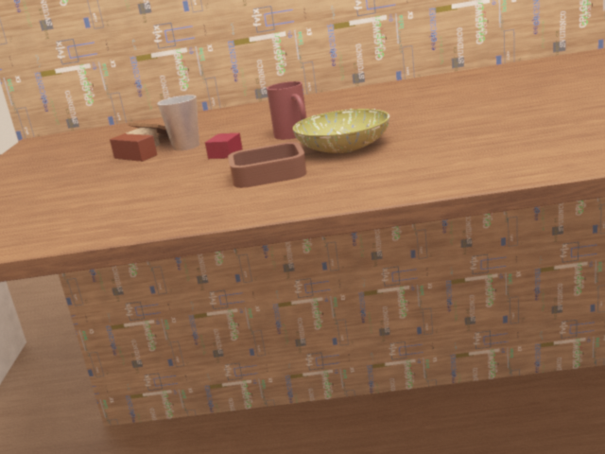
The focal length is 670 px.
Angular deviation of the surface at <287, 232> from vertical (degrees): 0
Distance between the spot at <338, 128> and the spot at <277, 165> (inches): 9
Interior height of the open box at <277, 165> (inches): 1
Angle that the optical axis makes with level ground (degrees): 22
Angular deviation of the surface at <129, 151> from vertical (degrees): 0
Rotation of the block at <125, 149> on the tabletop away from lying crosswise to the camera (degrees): 37
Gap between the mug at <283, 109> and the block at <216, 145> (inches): 3
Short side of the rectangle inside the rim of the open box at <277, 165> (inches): 3
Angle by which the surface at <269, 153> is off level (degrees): 90
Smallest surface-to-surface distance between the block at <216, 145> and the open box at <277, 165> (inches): 3
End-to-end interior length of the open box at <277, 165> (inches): 4
